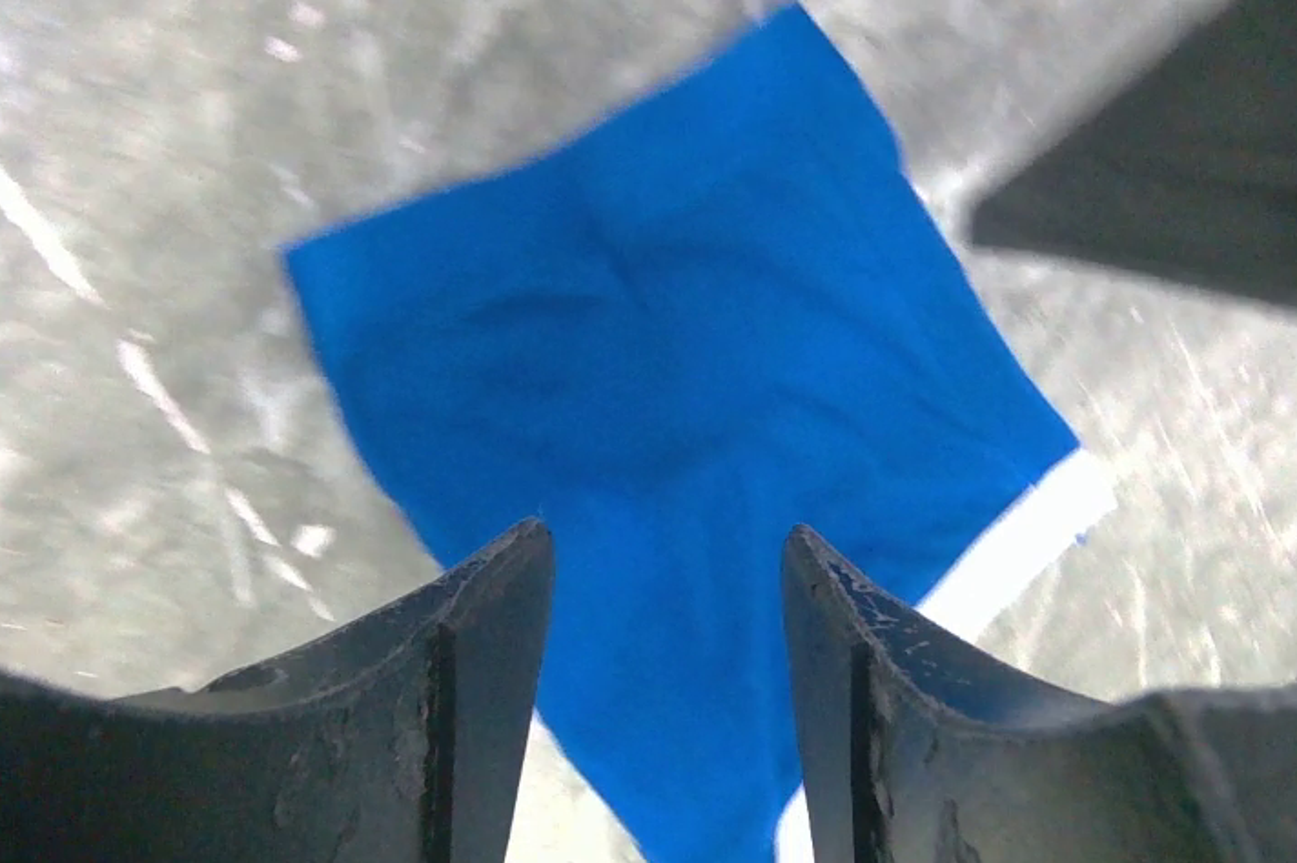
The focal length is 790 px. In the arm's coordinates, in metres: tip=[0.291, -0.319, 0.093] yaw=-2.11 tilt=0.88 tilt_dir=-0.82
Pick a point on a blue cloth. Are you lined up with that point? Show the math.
Blue cloth: pixel (656, 345)
Spot straight below the gripper: (590, 490)
Gap right in the image ~ 0.019 m
Gap up in the image ~ 0.040 m
Image right, in the arm's axes = (cos(yaw), sin(yaw)) = (cos(-2.11), sin(-2.11)) = (-0.513, -0.858)
Image up, in the arm's axes = (-sin(yaw), cos(yaw)) = (0.858, -0.513)
Move = gap right * image right + gap up * image up = 0.019 * (-0.513, -0.858) + 0.040 * (0.858, -0.513) = (0.025, -0.037) m
Target = tip + move = (0.291, -0.319) + (0.025, -0.037) = (0.316, -0.356) m
Length of the move = sqrt(0.025**2 + (-0.037)**2) = 0.045 m
Lined up (within 0.02 m)? 0.045 >= 0.02, so no
